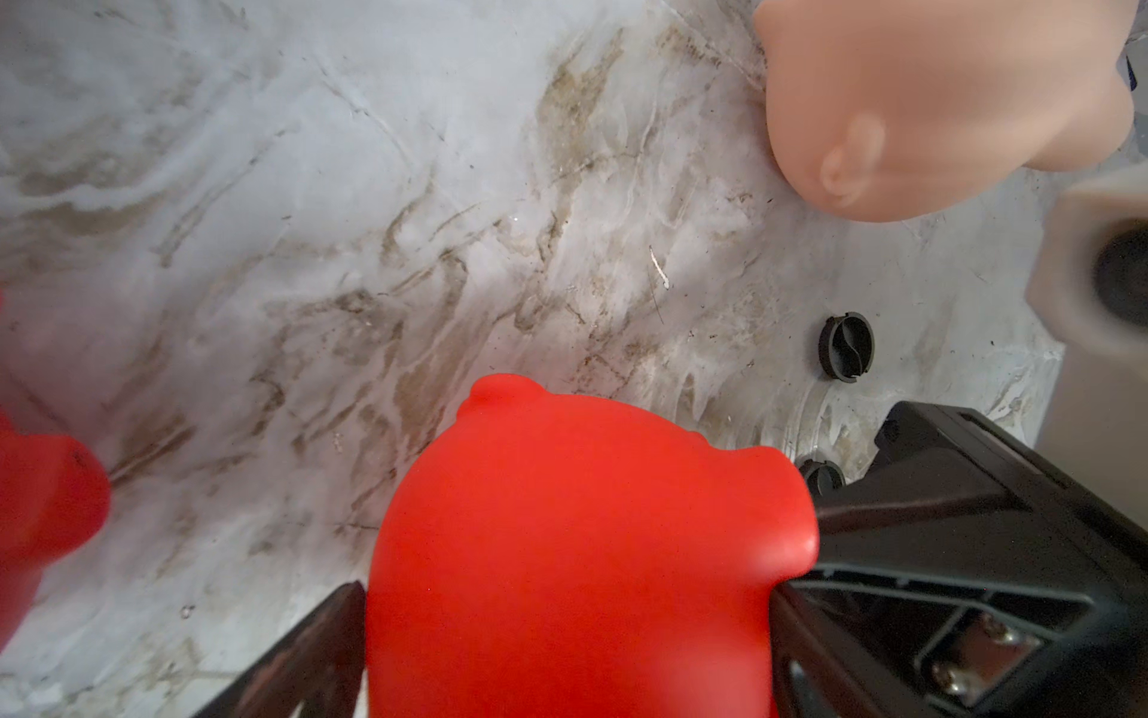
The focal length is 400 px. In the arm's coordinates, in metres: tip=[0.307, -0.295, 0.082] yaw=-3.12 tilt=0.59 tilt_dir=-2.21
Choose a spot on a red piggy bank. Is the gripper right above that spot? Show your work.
Red piggy bank: pixel (588, 547)
Going straight down, the gripper lands at: (567, 601)
Gap right in the image ≈ -0.004 m
Gap up in the image ≈ 0.019 m
Image right, in the arm's axes = (cos(yaw), sin(yaw)) = (cos(-3.12), sin(-3.12)) = (-1.000, -0.022)
Image up, in the arm's axes = (-sin(yaw), cos(yaw)) = (0.022, -1.000)
Move = gap right * image right + gap up * image up = -0.004 * (-1.000, -0.022) + 0.019 * (0.022, -1.000) = (0.004, -0.019) m
Goal = tip + move = (0.307, -0.295) + (0.004, -0.019) = (0.311, -0.314) m
Length of the move = sqrt(0.004^2 + (-0.019)^2) = 0.019 m
Lined up (within 0.02 m)? 0.019 < 0.02, so yes
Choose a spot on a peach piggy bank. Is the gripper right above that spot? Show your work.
Peach piggy bank: pixel (918, 96)
Going straight down, the gripper lands at: (567, 601)
Gap right in the image ≈ 0.119 m
Gap up in the image ≈ 0.133 m
Image right, in the arm's axes = (cos(yaw), sin(yaw)) = (cos(-3.12), sin(-3.12)) = (-1.000, -0.022)
Image up, in the arm's axes = (-sin(yaw), cos(yaw)) = (0.022, -1.000)
Move = gap right * image right + gap up * image up = 0.119 * (-1.000, -0.022) + 0.133 * (0.022, -1.000) = (-0.116, -0.136) m
Goal = tip + move = (0.307, -0.295) + (-0.116, -0.136) = (0.191, -0.431) m
Length of the move = sqrt((-0.116)^2 + (-0.136)^2) = 0.179 m
Lined up (within 0.02 m)? 0.179 >= 0.02, so no
